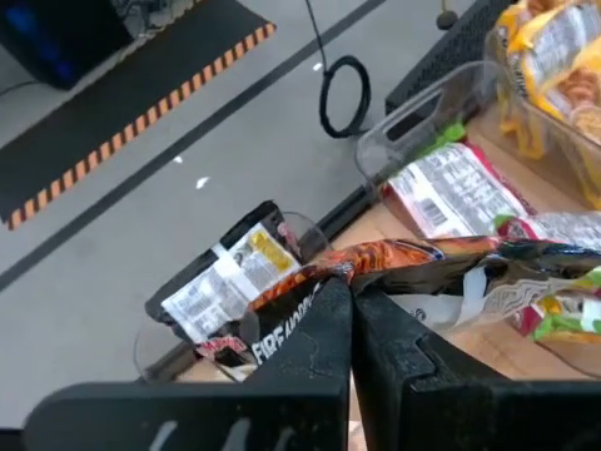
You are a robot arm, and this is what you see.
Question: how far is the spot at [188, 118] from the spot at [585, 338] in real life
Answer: My estimate is 1.73 m.

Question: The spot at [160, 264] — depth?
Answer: Close to 1.45 m.

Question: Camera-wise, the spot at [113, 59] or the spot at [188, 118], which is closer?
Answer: Pretty sure it's the spot at [188, 118].

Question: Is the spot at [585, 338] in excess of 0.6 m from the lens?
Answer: No

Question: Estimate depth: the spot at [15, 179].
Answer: 1.81 m, roughly.

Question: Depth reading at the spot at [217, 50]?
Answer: Its depth is about 1.93 m.

